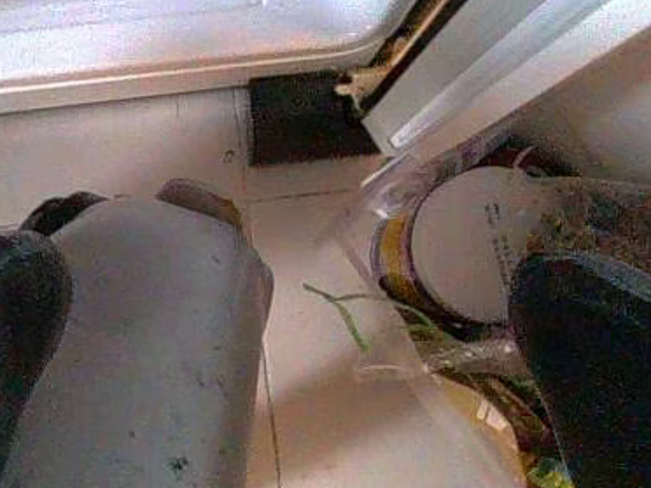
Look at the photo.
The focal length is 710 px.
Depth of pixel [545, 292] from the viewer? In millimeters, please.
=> Around 98 mm.
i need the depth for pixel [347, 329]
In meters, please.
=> Around 0.591 m.
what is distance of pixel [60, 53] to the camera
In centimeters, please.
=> Around 48.4 cm.
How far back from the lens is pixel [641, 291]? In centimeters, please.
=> Around 8.3 cm.
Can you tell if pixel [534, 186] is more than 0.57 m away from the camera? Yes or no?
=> No.
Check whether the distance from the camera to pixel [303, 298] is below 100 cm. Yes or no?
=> Yes.
